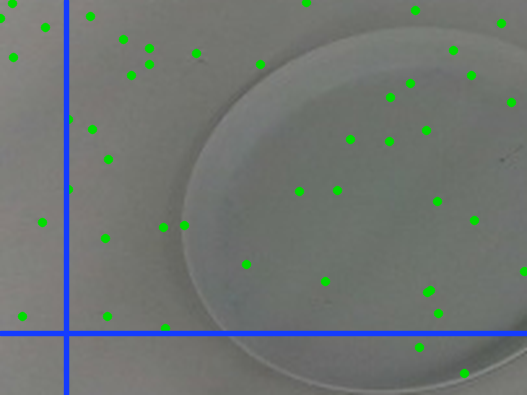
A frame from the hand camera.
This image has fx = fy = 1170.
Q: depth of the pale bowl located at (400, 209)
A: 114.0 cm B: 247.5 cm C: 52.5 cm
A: C
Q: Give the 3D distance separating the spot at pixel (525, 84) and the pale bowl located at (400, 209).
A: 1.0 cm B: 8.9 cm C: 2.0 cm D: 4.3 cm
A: B
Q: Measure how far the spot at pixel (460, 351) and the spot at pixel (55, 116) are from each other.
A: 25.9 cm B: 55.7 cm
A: A
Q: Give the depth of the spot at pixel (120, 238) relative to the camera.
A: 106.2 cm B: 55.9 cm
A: B
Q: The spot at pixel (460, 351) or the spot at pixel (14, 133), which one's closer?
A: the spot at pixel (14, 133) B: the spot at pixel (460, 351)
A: B
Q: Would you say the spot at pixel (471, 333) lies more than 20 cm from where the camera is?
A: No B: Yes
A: B
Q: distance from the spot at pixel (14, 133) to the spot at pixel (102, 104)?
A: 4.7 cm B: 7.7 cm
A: A
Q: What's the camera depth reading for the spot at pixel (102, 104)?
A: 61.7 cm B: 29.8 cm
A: A
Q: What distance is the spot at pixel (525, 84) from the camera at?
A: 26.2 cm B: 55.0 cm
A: B
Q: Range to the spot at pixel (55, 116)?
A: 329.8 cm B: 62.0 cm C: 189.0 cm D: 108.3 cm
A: B
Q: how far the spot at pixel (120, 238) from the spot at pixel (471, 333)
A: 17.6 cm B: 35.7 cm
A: A
